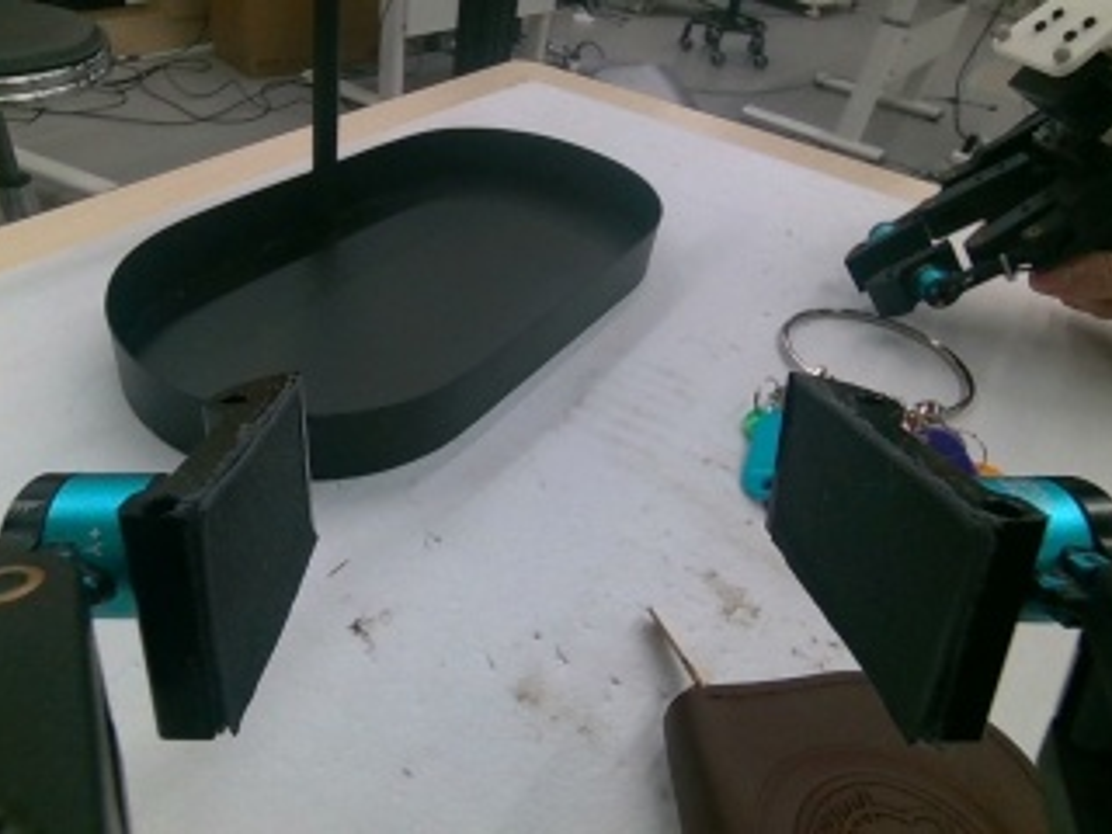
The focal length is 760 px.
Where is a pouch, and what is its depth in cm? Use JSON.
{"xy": [849, 759], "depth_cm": 17.5}
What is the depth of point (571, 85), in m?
0.638
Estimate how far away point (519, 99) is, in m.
0.592
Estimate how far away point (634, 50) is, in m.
3.047
